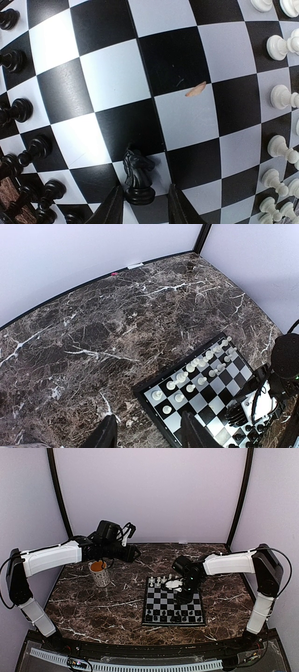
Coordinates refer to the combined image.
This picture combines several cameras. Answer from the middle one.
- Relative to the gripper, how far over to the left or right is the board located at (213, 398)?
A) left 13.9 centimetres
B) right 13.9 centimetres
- B) right 13.9 centimetres
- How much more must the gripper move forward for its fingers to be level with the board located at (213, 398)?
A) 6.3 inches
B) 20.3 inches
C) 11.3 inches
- A) 6.3 inches
